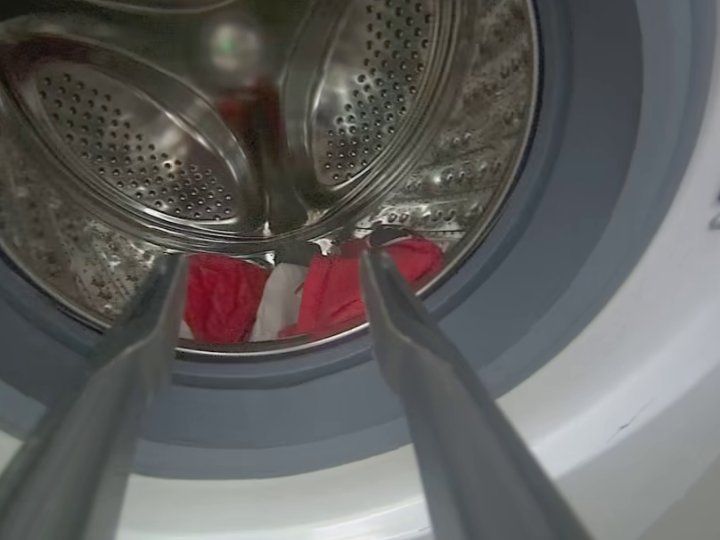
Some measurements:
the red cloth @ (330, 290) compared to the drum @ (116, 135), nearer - the red cloth
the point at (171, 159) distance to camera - 0.517m
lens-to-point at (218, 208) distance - 0.577m
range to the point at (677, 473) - 0.360m
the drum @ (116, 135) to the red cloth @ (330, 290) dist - 0.342m
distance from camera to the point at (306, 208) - 0.622m
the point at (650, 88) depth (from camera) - 0.169m
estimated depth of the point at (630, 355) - 0.276m
